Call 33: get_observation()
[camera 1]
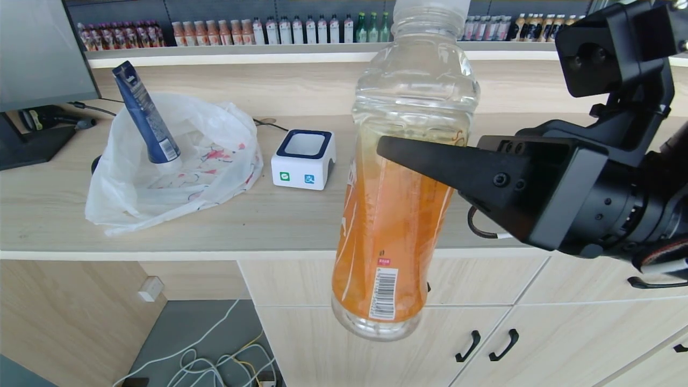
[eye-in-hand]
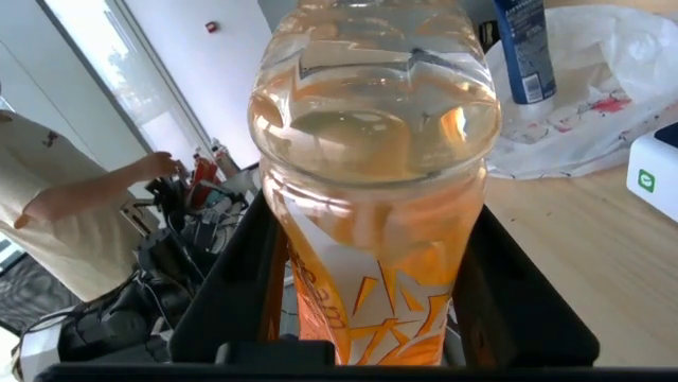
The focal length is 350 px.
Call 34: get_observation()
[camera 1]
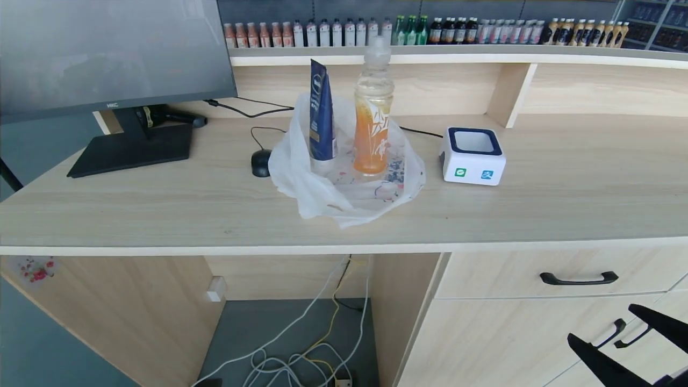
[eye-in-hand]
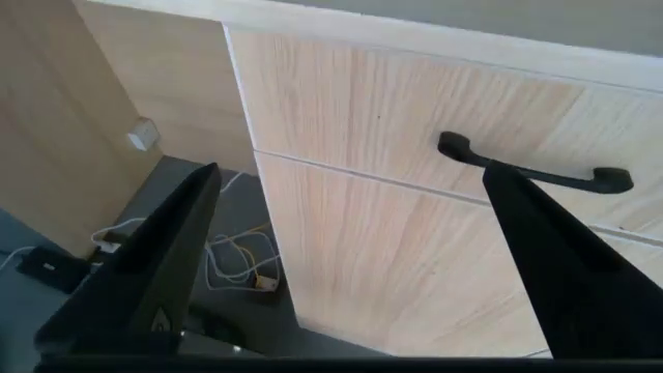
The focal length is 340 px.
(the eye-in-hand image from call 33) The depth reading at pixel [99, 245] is 53 in.
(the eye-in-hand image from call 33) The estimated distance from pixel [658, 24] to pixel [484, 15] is 17 in.
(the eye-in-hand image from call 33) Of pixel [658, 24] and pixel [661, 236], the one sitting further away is pixel [658, 24].
